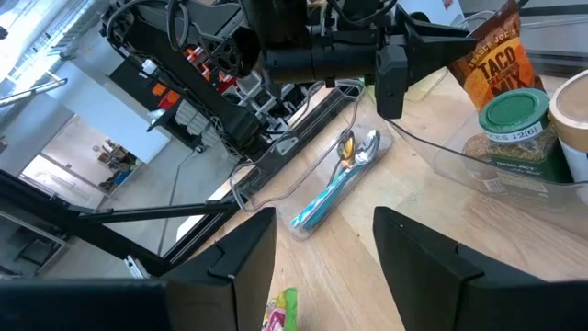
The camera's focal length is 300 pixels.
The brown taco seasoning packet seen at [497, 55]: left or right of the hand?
right
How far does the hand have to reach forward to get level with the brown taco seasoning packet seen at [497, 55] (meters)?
0.223 m
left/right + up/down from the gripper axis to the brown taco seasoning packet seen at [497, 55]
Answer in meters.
right 0.193 m, up 0.057 m
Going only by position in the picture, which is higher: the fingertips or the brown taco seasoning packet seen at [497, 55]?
the brown taco seasoning packet seen at [497, 55]
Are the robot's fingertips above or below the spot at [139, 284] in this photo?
above
